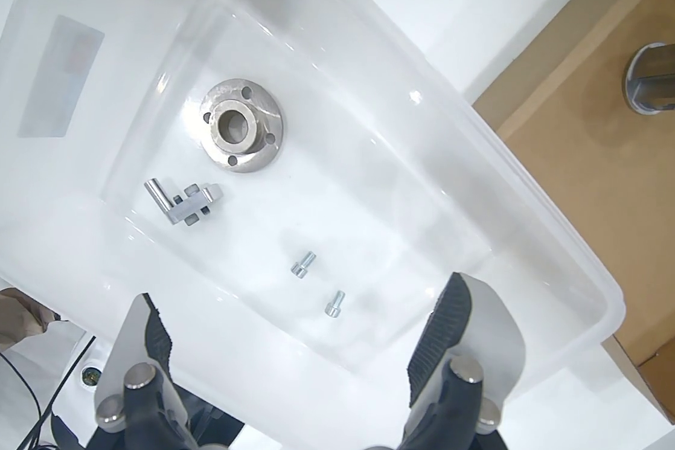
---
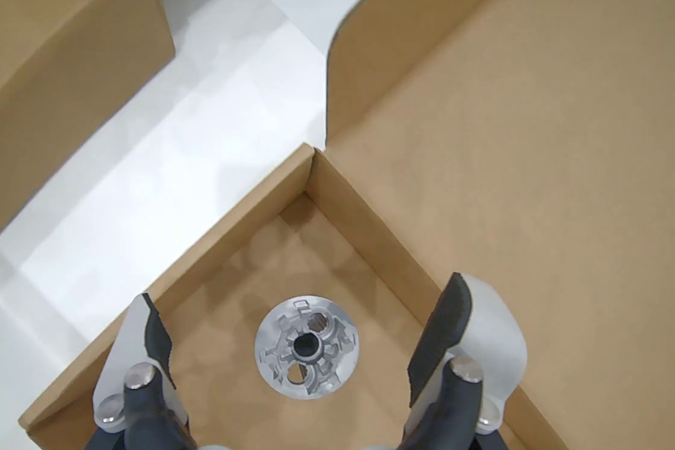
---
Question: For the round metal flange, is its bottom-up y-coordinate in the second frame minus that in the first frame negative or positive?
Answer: negative

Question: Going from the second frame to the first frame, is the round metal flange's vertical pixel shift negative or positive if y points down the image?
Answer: negative

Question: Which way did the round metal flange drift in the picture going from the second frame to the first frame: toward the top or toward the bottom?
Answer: toward the top

